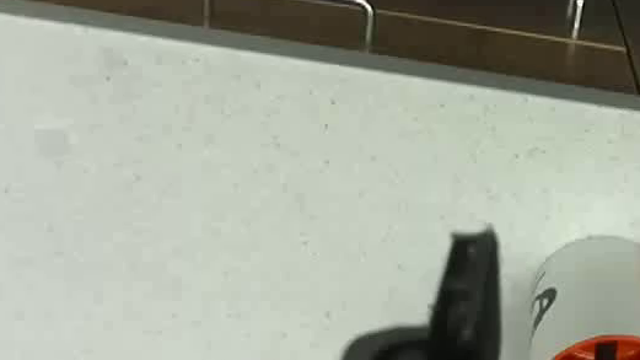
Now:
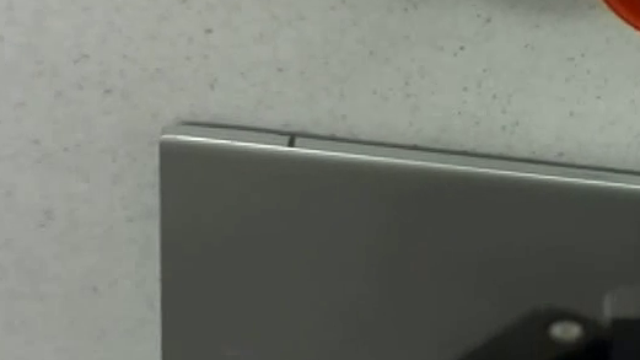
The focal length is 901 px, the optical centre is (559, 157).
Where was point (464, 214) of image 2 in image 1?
out of view
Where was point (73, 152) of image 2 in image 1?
out of view
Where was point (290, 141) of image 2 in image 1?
out of view
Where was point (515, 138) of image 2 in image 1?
out of view
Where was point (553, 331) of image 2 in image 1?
on the gripper
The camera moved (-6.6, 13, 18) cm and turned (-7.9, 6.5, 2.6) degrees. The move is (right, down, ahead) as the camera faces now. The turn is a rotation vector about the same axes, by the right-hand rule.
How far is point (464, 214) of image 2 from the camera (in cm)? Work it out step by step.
Same point in image 1: out of view, so can't triangulate
Estimated depth: about 40.5 cm
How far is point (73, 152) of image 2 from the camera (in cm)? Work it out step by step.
Same point in image 1: out of view, so can't triangulate
Estimated depth: about 38.4 cm
